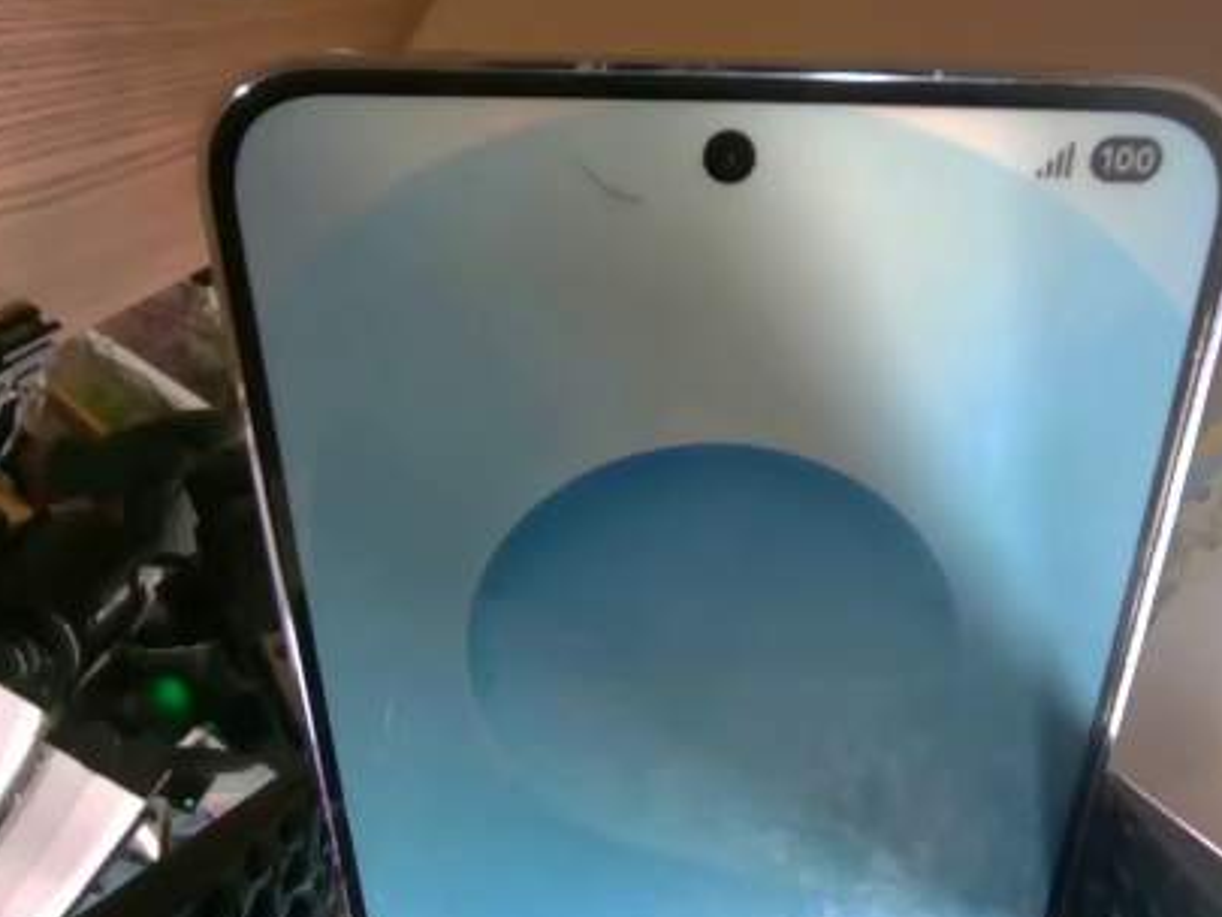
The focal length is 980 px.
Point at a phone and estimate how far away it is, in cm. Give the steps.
Position in the image: (725, 345)
Edge pixels: (270, 536), (1163, 536)
Size in the image = 1163 − 270 = 893 px
Physical size ≈ 7.0 cm
Depth = focal length × physical size ÷ size in the image = 980 × 7.0 ÷ 893 = 7.7 cm
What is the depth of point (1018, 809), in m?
0.086
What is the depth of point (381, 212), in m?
0.067
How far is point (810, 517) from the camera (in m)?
0.076
